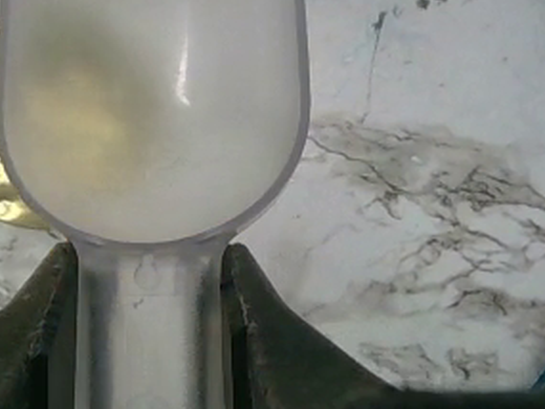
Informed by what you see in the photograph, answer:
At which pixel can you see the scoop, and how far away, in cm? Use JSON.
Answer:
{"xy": [150, 23], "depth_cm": 12.4}

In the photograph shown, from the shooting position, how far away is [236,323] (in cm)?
10.3

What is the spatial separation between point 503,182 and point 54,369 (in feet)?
0.852

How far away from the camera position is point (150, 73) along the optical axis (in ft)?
0.407

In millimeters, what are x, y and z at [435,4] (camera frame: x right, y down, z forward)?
(59, -73, 277)

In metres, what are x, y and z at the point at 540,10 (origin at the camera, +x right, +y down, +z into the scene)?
(0.098, -0.072, 0.283)

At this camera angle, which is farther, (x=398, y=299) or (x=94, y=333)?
(x=398, y=299)

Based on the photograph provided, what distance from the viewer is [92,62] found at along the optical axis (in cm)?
12.3

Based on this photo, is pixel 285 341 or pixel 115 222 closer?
pixel 285 341

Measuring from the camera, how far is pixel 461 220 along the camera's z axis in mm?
323

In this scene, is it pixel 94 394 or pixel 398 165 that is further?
pixel 398 165

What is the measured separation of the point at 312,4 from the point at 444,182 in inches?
3.70

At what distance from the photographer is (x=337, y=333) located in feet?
1.128

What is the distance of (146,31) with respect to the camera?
0.124 m

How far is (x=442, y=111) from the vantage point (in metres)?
0.298

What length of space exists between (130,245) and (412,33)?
0.611 ft

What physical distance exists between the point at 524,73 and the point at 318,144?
83mm

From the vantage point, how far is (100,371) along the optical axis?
4.97 inches
